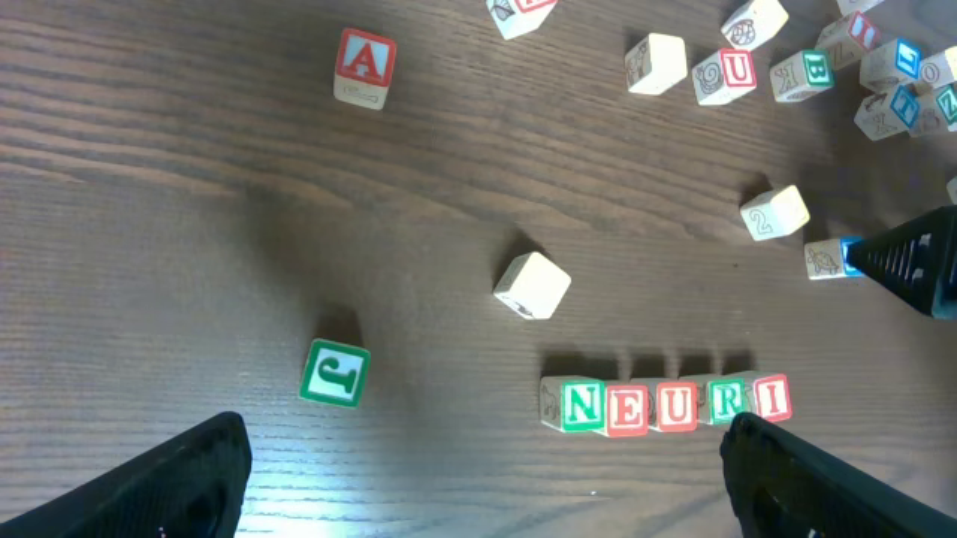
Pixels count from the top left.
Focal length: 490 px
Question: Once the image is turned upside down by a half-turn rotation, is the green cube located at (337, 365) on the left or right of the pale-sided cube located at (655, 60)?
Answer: Right.

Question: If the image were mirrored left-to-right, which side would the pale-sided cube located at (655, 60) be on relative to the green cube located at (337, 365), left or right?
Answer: Left.

